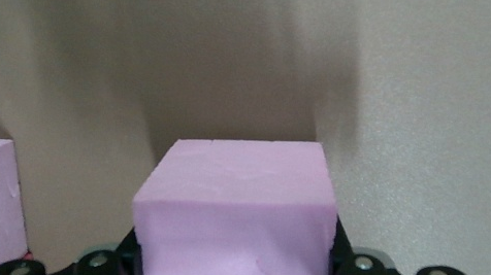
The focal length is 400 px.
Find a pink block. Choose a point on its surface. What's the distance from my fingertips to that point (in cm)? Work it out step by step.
Where the fingertips would meet: at (243, 236), depth ≈ 16.4 cm
Pink block: at (236, 215), depth ≈ 11.8 cm
Ahead = object depth - fingertip depth = 11.8 - 16.4 = -4.6 cm
Right of the fingertips ≈ 0.1 cm
Down from the fingertips ≈ -2.4 cm
Total distance = √(ahead² + right² + down²) = √((-4.6)² + 0.1² + (-2.4)²) = 5.2 cm
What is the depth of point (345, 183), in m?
0.185
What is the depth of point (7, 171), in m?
0.191
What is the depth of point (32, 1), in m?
0.181
